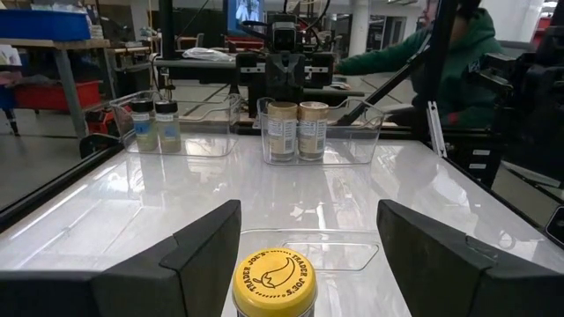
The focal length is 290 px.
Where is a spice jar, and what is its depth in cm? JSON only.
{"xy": [142, 105], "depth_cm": 60.0}
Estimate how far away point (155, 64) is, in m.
1.066
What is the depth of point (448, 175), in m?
0.566
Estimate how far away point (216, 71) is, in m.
1.054
